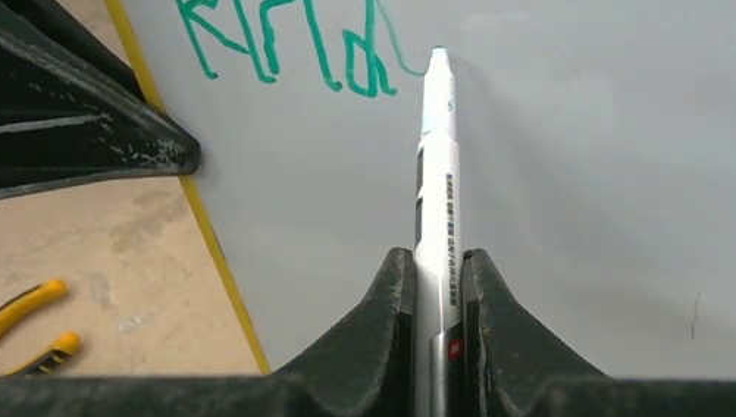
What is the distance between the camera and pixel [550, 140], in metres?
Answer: Looks like 0.185 m.
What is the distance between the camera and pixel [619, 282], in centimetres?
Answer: I'd say 21.0 cm.
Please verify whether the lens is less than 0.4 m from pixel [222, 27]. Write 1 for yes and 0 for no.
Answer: 1
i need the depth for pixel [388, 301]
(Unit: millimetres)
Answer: It's about 114 mm away.
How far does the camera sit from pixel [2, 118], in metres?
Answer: Pixel [2, 118] sits about 0.217 m away.
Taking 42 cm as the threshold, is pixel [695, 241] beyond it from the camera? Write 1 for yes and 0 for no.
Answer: 0
